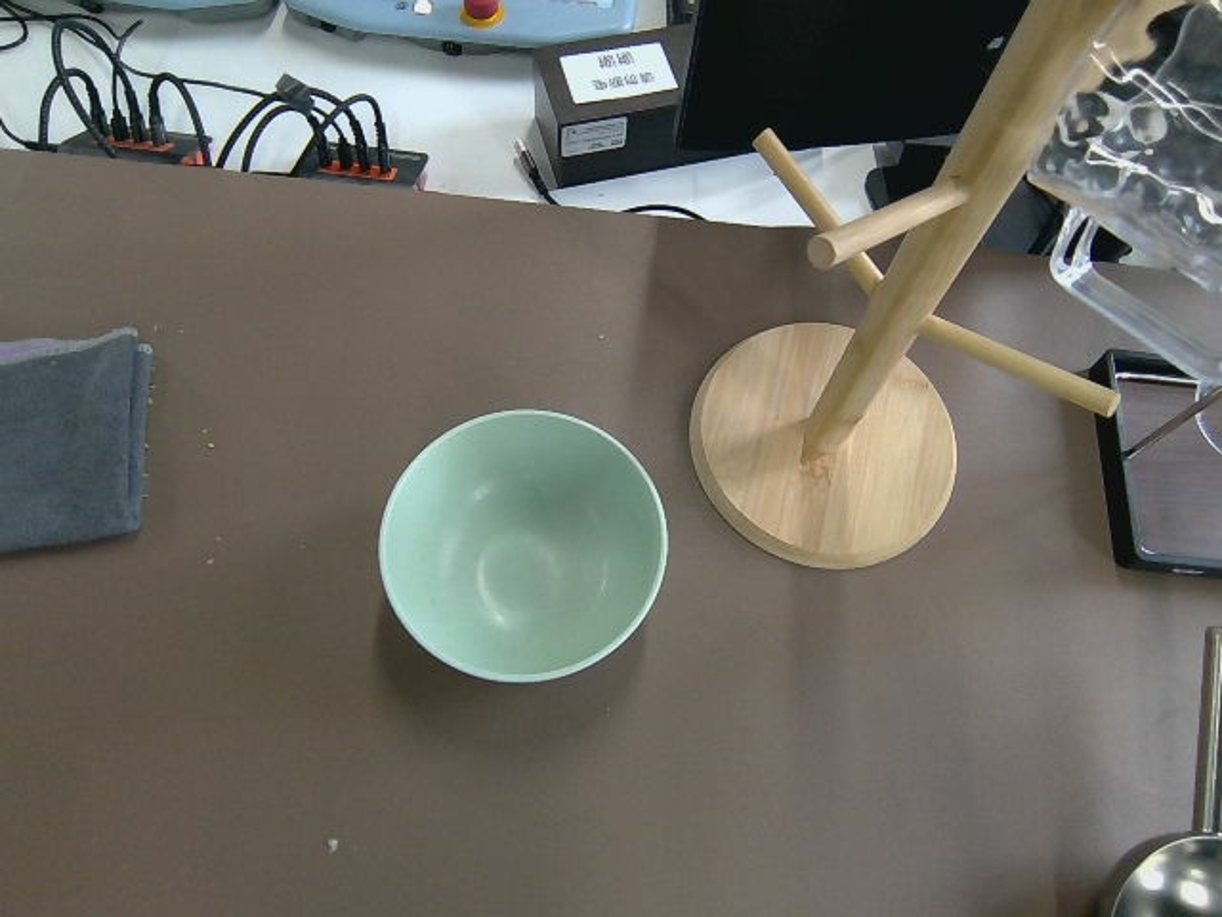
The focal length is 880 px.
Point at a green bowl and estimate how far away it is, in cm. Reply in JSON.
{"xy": [524, 526], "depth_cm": 45.9}
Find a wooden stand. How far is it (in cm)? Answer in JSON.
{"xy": [821, 430], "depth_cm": 46.6}
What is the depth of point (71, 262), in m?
0.53
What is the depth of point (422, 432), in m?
0.49
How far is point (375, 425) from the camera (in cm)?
49.6
